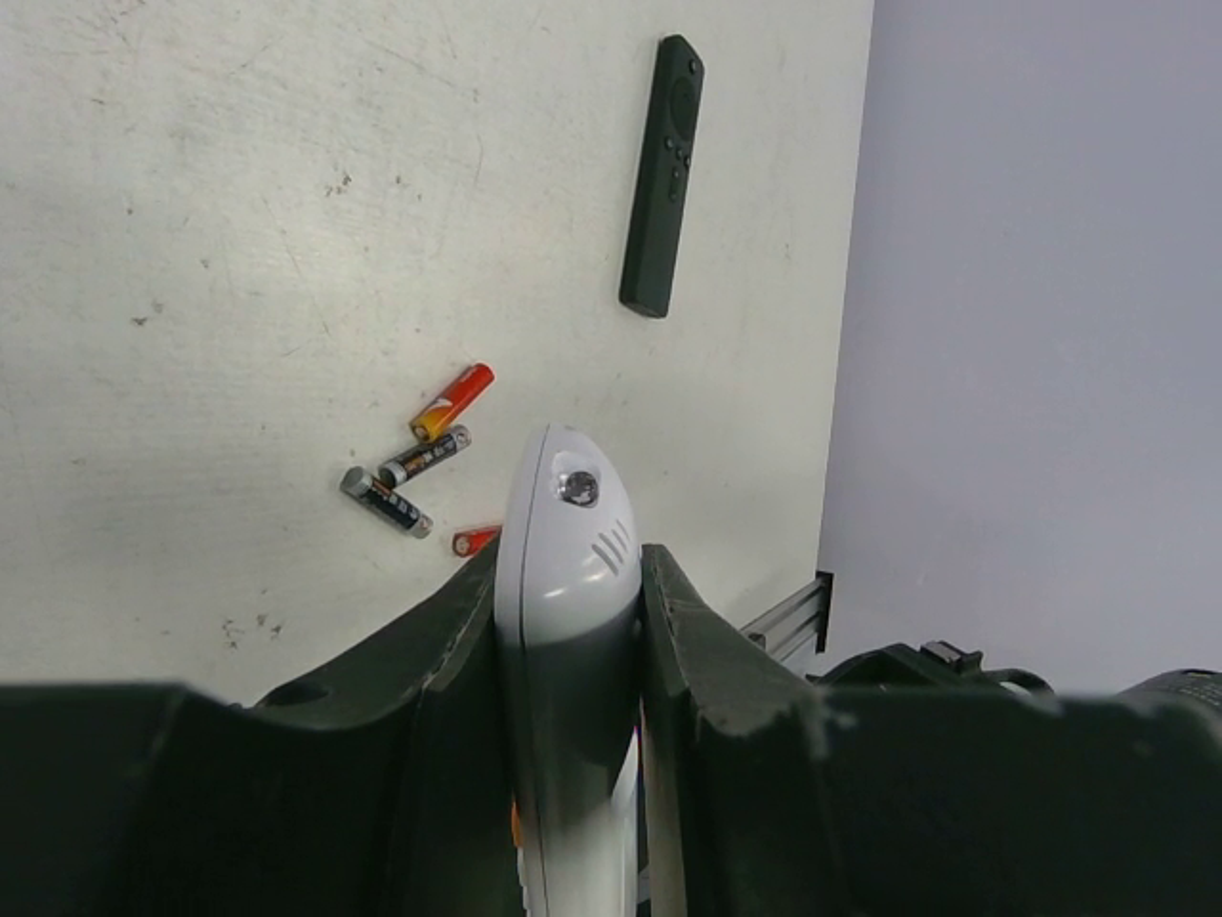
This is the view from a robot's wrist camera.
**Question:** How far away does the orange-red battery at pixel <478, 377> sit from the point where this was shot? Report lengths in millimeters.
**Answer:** ~309 mm

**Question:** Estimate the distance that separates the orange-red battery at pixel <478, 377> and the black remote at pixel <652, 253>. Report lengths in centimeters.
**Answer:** ~15.0 cm

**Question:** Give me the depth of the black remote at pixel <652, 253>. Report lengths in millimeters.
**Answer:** ~409 mm

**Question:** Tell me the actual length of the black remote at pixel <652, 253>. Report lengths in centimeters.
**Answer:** ~15.2 cm

